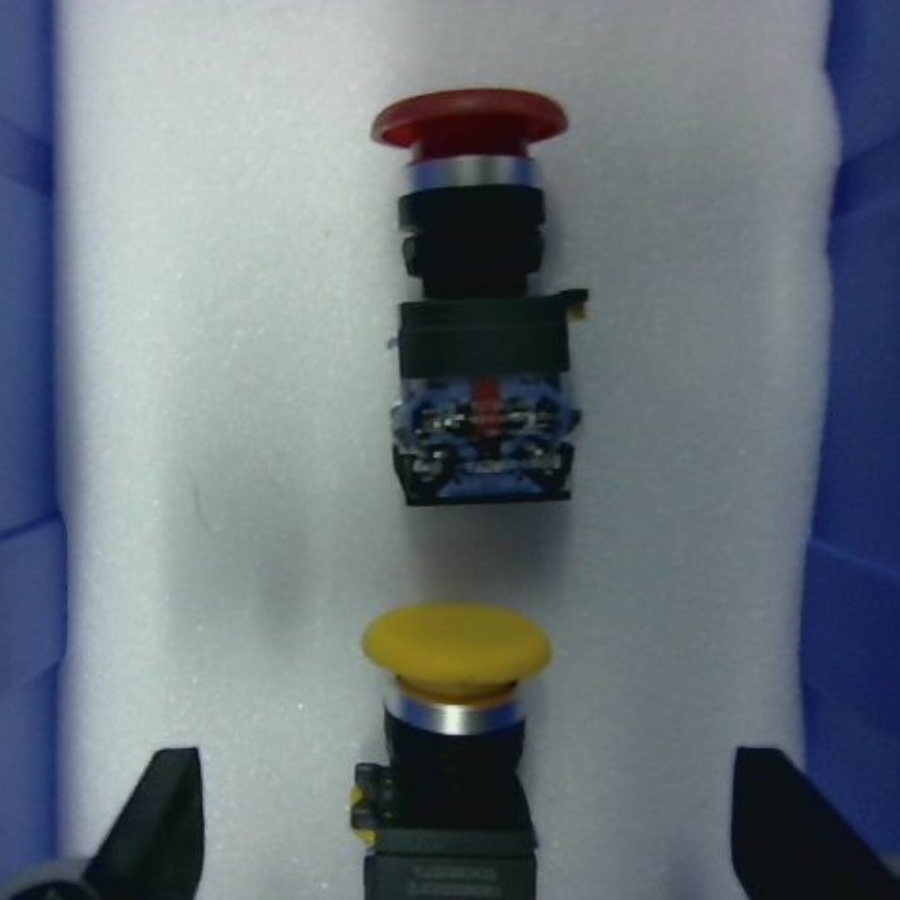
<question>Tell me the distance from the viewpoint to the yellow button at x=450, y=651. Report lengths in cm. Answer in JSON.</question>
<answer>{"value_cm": 18}</answer>
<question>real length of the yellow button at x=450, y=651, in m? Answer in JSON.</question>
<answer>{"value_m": 0.04}</answer>
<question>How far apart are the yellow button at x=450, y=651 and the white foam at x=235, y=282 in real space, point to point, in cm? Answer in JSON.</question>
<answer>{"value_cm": 9}</answer>
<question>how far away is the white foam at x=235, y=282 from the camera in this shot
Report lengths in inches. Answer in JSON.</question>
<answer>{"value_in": 8}</answer>
